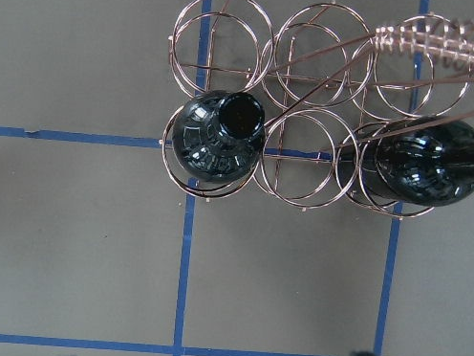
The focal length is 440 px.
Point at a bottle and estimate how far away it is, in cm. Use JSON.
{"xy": [219, 130], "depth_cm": 24.4}
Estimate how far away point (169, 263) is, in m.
0.510
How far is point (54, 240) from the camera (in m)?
0.503
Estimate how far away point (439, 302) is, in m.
0.523
